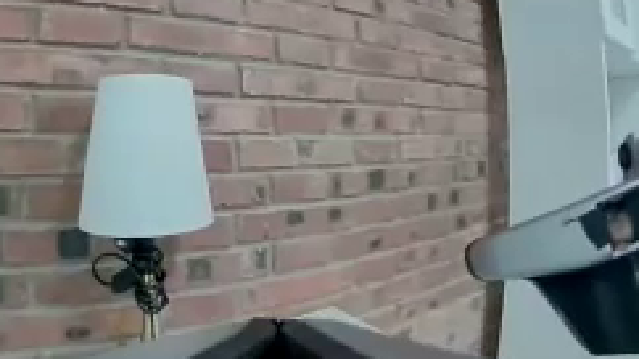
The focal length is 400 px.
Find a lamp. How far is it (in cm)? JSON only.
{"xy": [141, 159], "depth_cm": 40.5}
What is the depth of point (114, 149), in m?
0.404
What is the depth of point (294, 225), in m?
0.670
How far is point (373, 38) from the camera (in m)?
0.782
